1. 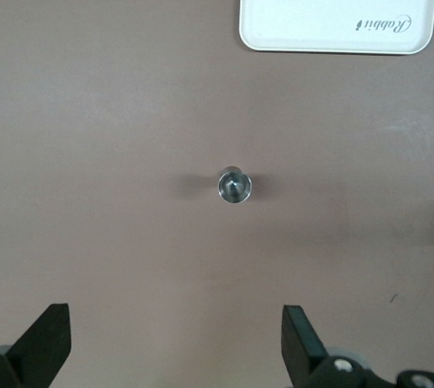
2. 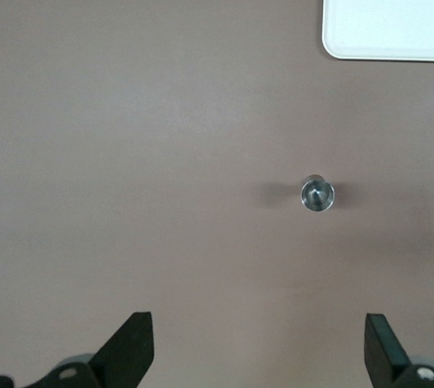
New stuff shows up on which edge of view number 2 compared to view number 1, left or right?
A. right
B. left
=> B
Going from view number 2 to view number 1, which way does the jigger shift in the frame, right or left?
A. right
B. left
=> B
